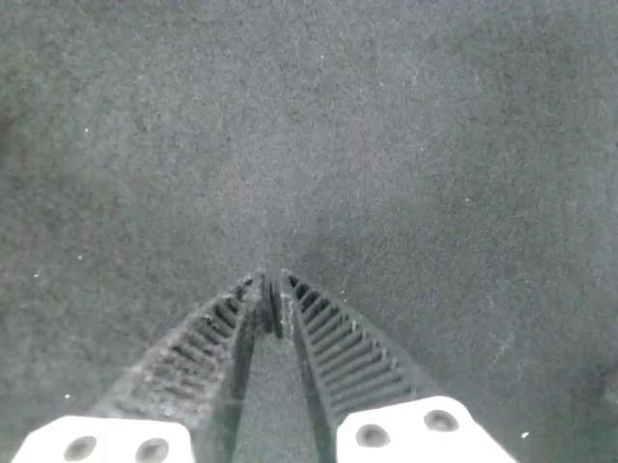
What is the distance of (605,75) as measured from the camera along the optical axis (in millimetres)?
159

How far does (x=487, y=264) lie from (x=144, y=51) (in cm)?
13.9

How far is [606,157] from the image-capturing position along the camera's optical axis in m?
0.16

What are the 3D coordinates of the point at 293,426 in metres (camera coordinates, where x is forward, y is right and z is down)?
(0.146, -0.003, 0.067)

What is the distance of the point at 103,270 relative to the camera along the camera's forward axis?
0.478 feet

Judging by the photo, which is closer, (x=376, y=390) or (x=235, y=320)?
(x=376, y=390)

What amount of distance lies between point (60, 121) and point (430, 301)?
0.458 ft

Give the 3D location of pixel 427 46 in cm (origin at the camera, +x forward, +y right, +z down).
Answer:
(15.6, 4.4, -6.3)

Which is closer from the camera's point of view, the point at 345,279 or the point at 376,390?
the point at 376,390

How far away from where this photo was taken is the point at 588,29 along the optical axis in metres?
0.16

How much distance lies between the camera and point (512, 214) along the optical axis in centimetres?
15.5

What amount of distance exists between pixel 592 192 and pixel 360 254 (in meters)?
0.09

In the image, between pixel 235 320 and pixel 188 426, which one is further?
pixel 235 320

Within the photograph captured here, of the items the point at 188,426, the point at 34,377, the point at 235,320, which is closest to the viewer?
the point at 188,426

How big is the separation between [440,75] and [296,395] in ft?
0.40

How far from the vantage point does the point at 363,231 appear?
15.1 cm

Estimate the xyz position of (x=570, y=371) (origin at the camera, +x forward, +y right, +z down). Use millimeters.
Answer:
(153, 93, 51)

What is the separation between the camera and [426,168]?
15.4cm

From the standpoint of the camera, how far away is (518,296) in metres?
0.15

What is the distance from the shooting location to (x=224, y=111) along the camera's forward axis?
5.95 inches

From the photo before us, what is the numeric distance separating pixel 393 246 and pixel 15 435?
13.8 centimetres

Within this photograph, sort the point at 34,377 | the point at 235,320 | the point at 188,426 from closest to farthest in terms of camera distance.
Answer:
the point at 188,426 < the point at 235,320 < the point at 34,377

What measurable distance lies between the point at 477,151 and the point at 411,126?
0.082 feet
